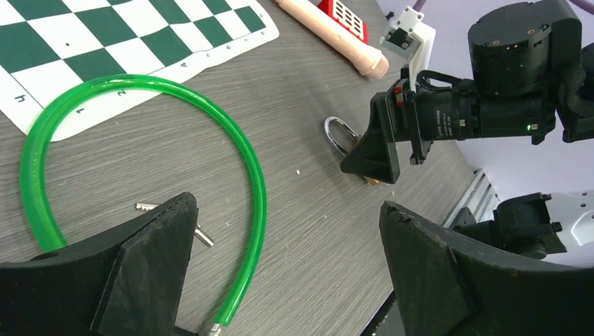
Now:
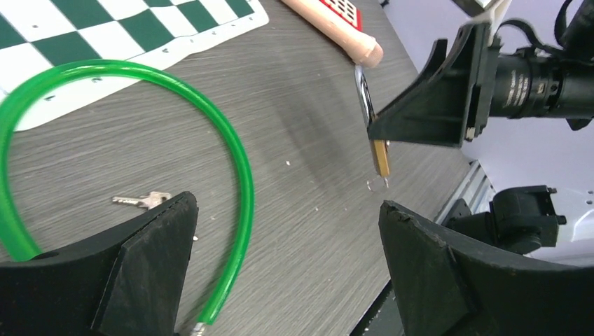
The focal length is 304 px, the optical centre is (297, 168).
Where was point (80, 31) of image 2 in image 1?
[107, 48]
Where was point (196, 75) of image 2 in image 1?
[212, 87]
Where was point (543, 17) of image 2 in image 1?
hidden
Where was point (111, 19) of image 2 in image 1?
[135, 36]
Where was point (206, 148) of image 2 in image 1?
[221, 157]
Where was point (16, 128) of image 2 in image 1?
[51, 139]
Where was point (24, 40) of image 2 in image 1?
[58, 58]
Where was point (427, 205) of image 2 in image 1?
[432, 213]
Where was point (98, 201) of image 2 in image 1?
[123, 208]
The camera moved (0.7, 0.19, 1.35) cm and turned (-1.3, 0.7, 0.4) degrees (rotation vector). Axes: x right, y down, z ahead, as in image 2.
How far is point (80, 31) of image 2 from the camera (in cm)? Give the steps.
Match in image 1: (107, 48)
Lens distortion: small
Without the rotation = (107, 48) rotated by (1.3, -0.7, -0.4) degrees = (99, 40)
Shift in x = 99 - 80 = 19 px
Pixels from centre = 99 - 297 = -198 px
Depth = (focal length × move right - pixels from centre × move ahead) / shift = (304 × 0.7 - (-198) × 1.35) / 19 = (212.8 - (-267.3)) / 19 = 480.1 / 19 = 25.3 cm
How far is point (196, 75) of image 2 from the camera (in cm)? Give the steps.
Match in image 1: (212, 87)
Lens distortion: small
Without the rotation = (212, 87) rotated by (1.3, -0.7, -0.4) degrees = (207, 80)
Shift in x = 207 - 196 = 11 px
Pixels from centre = 207 - 297 = -90 px
Depth = (focal length × move right - pixels from centre × move ahead) / shift = (304 × 0.7 - (-90) × 1.35) / 11 = (212.8 - (-121.5)) / 11 = 334.3 / 11 = 30.4 cm
